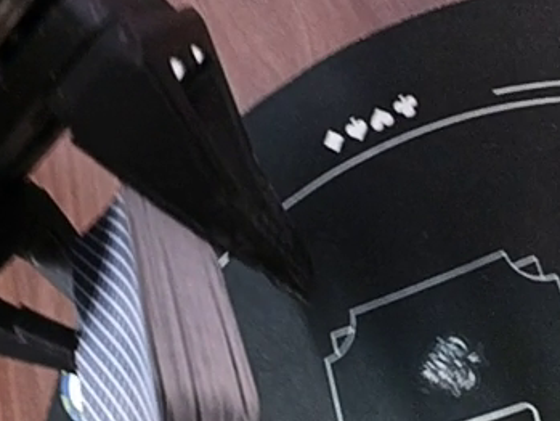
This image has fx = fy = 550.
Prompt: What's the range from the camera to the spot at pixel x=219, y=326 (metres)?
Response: I'd say 0.097 metres.

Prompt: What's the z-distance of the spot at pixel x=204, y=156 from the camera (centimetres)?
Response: About 10.2 centimetres.

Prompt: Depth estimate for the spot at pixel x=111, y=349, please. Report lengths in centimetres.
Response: The spot at pixel x=111, y=349 sits about 10.4 centimetres away.

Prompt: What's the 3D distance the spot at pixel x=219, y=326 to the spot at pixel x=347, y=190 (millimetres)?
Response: 122 millimetres

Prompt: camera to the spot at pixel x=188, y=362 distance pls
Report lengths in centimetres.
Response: Looks like 8.8 centimetres.

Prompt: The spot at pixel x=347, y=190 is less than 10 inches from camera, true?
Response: yes

